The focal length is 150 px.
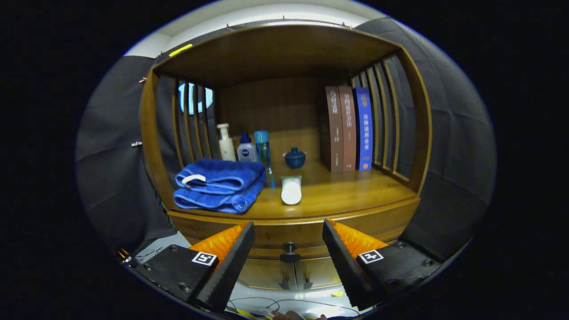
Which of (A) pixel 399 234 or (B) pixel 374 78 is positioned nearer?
(A) pixel 399 234

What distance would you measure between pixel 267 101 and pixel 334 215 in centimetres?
46.9

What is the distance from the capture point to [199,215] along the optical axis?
22.4 centimetres

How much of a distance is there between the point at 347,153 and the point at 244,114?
390 millimetres

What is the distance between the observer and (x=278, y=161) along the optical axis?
0.53 meters

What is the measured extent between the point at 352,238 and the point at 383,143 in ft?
1.09

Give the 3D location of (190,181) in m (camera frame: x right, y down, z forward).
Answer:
(-0.193, 0.036, 0.242)

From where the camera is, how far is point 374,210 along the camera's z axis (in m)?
0.20

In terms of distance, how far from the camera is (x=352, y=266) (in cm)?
5.8

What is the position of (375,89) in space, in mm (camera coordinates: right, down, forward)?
(273, -274, 329)

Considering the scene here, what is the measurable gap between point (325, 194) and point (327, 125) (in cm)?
21.4

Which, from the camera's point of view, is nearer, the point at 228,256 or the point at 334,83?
the point at 228,256

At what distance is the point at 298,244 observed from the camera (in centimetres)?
21.1

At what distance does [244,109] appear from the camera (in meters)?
0.49

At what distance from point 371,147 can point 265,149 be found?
295 millimetres

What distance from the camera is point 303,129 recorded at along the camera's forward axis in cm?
50.4

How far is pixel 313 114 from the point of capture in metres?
0.48

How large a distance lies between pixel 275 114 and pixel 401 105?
716 millimetres

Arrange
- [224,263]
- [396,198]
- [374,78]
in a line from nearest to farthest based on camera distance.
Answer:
1. [224,263]
2. [396,198]
3. [374,78]

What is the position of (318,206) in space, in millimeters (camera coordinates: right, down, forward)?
(53, 79, 236)

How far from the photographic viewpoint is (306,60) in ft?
0.97

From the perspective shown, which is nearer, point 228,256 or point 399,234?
point 228,256

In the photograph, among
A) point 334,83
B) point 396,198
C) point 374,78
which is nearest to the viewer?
point 396,198
